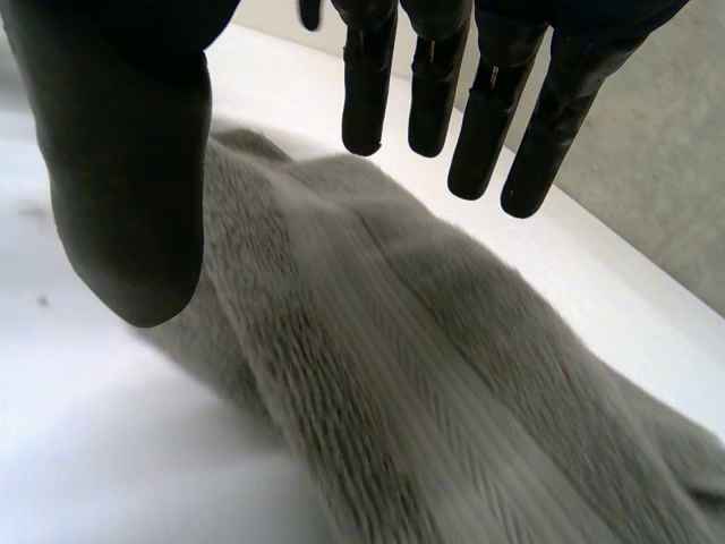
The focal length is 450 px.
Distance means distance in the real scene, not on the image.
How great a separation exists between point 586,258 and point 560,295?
13.0 cm

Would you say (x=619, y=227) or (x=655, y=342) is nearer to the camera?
(x=655, y=342)

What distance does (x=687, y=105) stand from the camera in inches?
22.50

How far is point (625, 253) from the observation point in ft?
1.906

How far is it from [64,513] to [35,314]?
0.089m

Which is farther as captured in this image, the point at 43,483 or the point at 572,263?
the point at 572,263

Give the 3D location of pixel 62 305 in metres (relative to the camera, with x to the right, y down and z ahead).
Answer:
(-0.136, 0.017, 0.204)

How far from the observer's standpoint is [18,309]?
0.195 meters

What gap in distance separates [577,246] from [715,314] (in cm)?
20.7

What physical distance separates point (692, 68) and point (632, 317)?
0.376m

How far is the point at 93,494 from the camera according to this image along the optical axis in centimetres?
15.6

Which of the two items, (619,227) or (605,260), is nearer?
(605,260)

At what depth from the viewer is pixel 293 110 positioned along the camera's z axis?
45.0 cm

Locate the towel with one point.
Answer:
(431,387)

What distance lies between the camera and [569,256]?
18.40 inches

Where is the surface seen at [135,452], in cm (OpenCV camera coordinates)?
(-8.6, 7.1, 17.1)

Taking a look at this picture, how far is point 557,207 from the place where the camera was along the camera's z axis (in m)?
0.601

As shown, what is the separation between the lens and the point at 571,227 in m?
0.561
